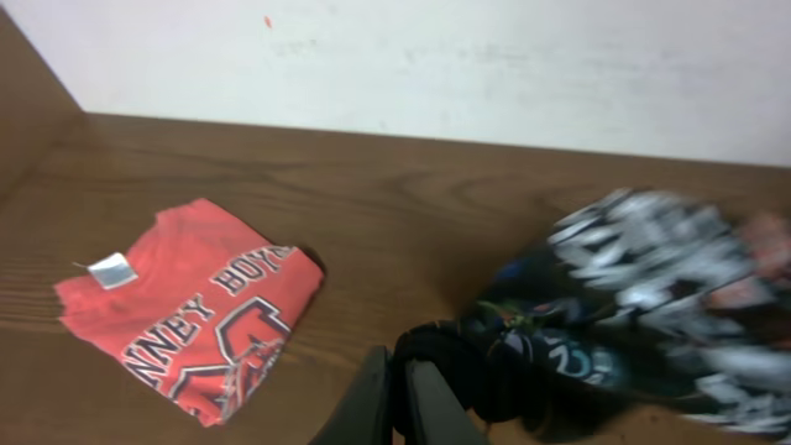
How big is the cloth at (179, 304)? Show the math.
Physical span ≈ 20.2 cm
Endpoints: (131, 373), (239, 220)
Span in pixels = √((239 − 131)² + (373 − 220)²) = 187 px
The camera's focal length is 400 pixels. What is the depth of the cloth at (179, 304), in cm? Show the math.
Depth = focal length × physical span / span in pixels = 400 × 20.2 / 187 = 43.2 cm
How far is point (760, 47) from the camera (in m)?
0.457
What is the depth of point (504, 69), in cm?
51.5
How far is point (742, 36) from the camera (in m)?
0.449
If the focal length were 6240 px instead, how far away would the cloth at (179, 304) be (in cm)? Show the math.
Depth = focal length × physical span / span in pixels = 6240 × 20.2 / 187 = 674.1 cm
